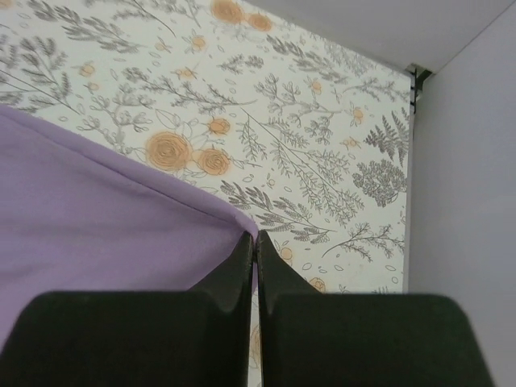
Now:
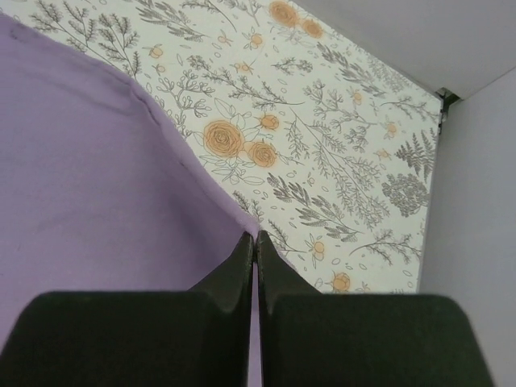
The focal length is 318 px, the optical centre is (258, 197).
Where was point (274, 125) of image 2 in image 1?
[225, 128]
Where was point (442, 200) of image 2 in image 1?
[423, 182]
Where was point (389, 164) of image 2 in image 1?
[358, 153]
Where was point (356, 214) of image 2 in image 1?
[326, 211]
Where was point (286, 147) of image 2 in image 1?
[240, 151]
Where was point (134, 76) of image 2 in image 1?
[63, 98]
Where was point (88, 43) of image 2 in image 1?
[9, 70]
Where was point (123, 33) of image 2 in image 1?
[49, 55]
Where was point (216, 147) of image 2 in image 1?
[161, 161]
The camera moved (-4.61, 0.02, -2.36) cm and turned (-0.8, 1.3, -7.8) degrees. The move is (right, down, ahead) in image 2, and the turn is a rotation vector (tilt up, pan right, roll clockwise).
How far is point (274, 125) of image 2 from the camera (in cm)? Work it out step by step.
Match in image 1: (225, 128)
Lens distortion: small
Without the rotation = (225, 128) rotated by (0.8, -1.3, 7.8) degrees = (228, 119)
Disparity in x = 228 - 274 = -46 px
Pixels from centre = 228 - 258 = -30 px
Depth = (focal length × move right - pixels from centre × move ahead) / disparity = (318 × (-4.61) - (-30) × (-2.36)) / (-46) = (-1465.98 - 70.8) / (-46) = -1536.78 / (-46) = 33.4 cm
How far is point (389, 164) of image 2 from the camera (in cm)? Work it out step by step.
Match in image 1: (358, 153)
Lens distortion: small
Without the rotation = (358, 153) rotated by (0.8, -1.3, 7.8) degrees = (356, 162)
Disparity in x = 356 - 389 = -33 px
Pixels from centre = 356 - 258 = 98 px
Depth = (focal length × move right - pixels from centre × move ahead) / disparity = (318 × (-4.61) - 98 × (-2.36)) / (-33) = (-1465.98 - (-231.28)) / (-33) = -1234.7 / (-33) = 37.4 cm
